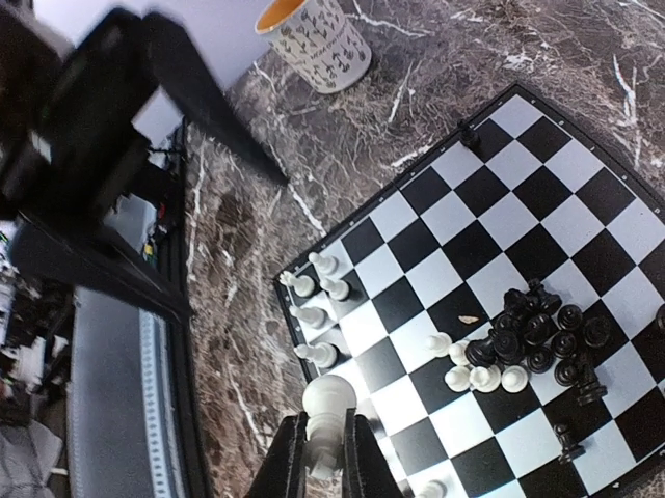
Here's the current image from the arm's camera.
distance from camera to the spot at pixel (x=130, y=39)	101 mm
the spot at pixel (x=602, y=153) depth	185 mm
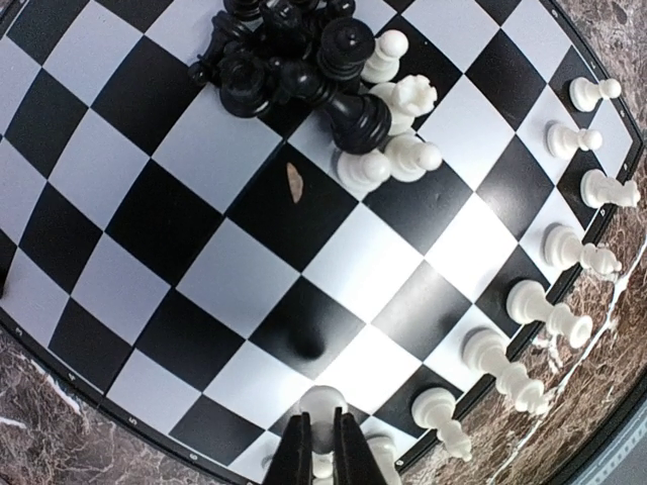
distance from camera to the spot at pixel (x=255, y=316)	120 mm
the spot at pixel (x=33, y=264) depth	106 mm
